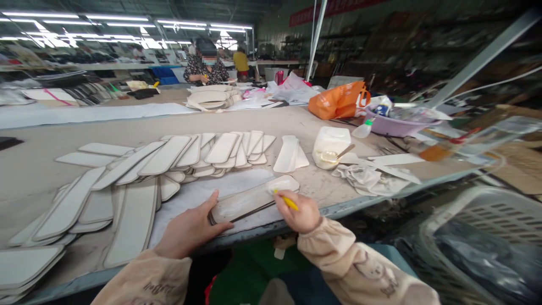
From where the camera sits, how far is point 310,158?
1.701 ft

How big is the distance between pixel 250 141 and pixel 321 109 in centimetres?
52.8

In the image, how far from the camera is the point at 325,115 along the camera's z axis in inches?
30.78

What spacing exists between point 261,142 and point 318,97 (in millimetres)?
620

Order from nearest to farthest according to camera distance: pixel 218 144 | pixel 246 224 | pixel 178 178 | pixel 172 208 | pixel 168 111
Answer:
1. pixel 246 224
2. pixel 172 208
3. pixel 178 178
4. pixel 218 144
5. pixel 168 111

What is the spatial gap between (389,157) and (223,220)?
2.120 feet

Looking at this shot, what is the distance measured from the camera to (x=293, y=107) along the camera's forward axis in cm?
98.3

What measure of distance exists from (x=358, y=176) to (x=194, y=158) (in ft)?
1.718

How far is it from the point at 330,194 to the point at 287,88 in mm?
1268

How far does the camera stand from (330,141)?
44.6 centimetres

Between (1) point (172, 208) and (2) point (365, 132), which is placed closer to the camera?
(1) point (172, 208)

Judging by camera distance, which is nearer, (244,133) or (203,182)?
(203,182)

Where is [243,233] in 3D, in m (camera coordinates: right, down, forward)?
(-0.053, 0.234, 0.300)

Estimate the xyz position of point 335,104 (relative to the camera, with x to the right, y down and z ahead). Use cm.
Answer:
(41.9, -41.9, 79.9)

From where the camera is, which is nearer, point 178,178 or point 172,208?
point 172,208

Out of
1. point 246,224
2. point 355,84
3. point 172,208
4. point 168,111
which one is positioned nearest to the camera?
point 246,224

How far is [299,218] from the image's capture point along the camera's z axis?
243 mm

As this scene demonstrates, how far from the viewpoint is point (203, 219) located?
26.8 cm

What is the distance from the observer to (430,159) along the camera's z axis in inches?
20.91

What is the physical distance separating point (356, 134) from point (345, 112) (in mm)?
249

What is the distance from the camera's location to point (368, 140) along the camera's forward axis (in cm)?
62.7

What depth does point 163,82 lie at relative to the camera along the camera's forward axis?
11.276ft

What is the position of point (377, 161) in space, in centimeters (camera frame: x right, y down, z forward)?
(41.4, 2.3, 49.0)
